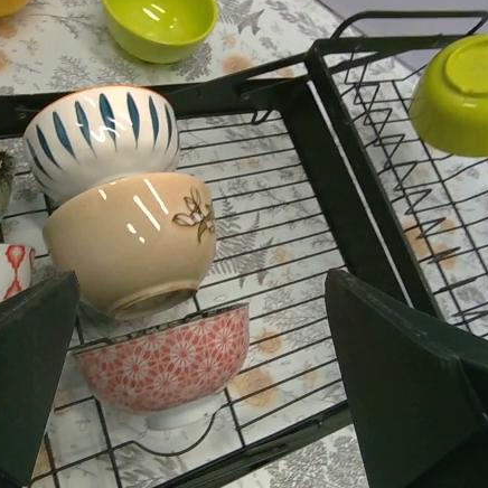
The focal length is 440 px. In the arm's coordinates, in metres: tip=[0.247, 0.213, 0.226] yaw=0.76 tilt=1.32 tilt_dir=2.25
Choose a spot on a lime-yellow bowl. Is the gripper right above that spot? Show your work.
Lime-yellow bowl: at (161, 9)
Going straight down, the gripper lands at: (153, 332)
Gap right in the picture ~ 0.006 m
Gap up in the picture ~ 0.340 m
Picture right, in the arm's axes = (cos(yaw), sin(yaw)) = (cos(0.76), sin(0.76)) = (0.725, 0.689)
Picture up, in the arm's axes = (-sin(yaw), cos(yaw)) = (-0.689, 0.725)
Move = gap right * picture right + gap up * picture up = 0.006 * (0.725, 0.689) + 0.340 * (-0.689, 0.725) = (-0.230, 0.251) m
New position = tip + move = (0.247, 0.213) + (-0.230, 0.251) = (0.017, 0.464) m
Length of the move = sqrt((-0.230)**2 + 0.251**2) = 0.340 m
Lined up (within 0.02 m)? 0.340 >= 0.02, so no
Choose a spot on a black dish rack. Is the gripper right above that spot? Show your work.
Black dish rack: at (325, 104)
Going straight down, the gripper lands at: (153, 332)
Gap right in the picture ~ 0.124 m
Gap up in the picture ~ 0.180 m
Picture right, in the arm's axes = (cos(yaw), sin(yaw)) = (cos(0.76), sin(0.76)) = (0.725, 0.689)
Picture up, in the arm's axes = (-sin(yaw), cos(yaw)) = (-0.689, 0.725)
Move = gap right * picture right + gap up * picture up = 0.124 * (0.725, 0.689) + 0.180 * (-0.689, 0.725) = (-0.034, 0.216) m
New position = tip + move = (0.247, 0.213) + (-0.034, 0.216) = (0.213, 0.429) m
Length of the move = sqrt((-0.034)**2 + 0.216**2) = 0.219 m
Lined up (within 0.02 m)? 0.219 >= 0.02, so no
